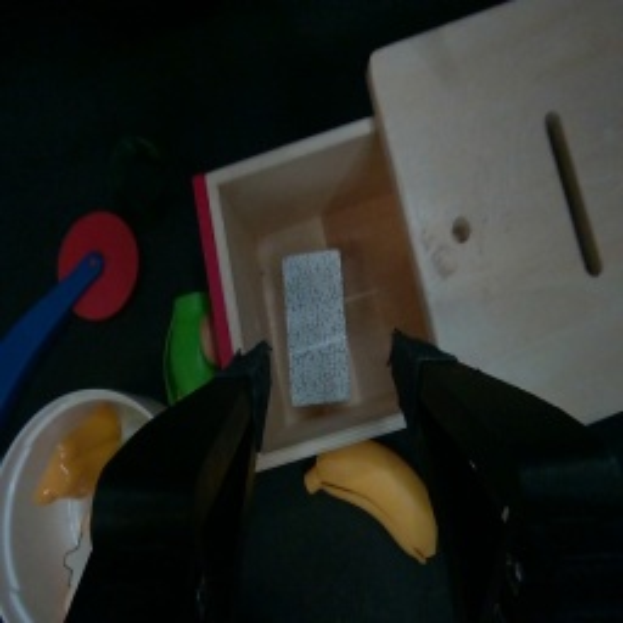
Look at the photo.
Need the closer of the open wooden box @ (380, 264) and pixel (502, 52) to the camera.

Going with pixel (502, 52).

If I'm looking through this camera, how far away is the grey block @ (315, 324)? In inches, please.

9.5 inches, roughly.

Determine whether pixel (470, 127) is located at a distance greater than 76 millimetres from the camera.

yes

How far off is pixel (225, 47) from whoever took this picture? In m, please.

Looks like 0.304 metres.

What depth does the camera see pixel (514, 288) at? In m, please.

It's 0.167 metres away.

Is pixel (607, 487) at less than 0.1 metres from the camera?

yes

